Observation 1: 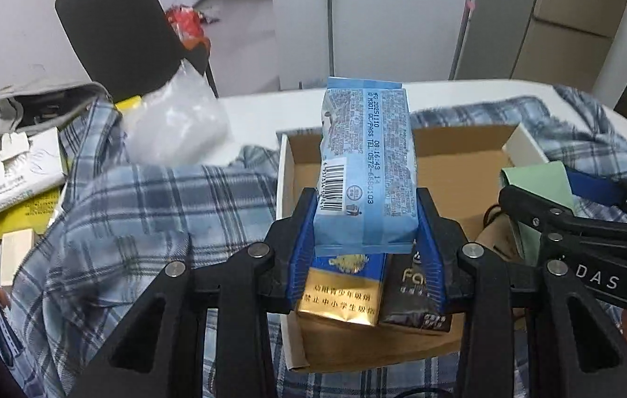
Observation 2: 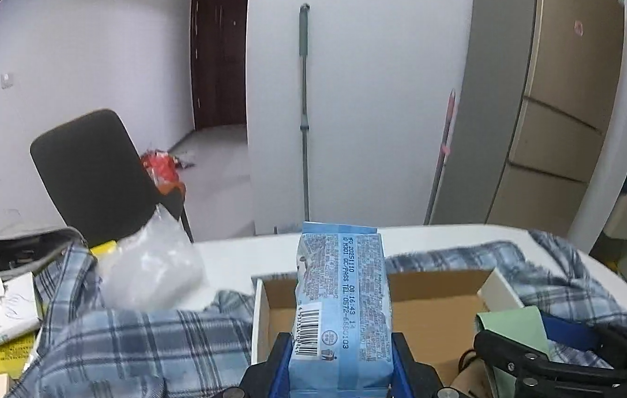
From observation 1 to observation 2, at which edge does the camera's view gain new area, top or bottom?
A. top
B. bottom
A
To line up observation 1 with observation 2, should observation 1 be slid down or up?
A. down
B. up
A
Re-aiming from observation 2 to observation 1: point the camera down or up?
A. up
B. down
B
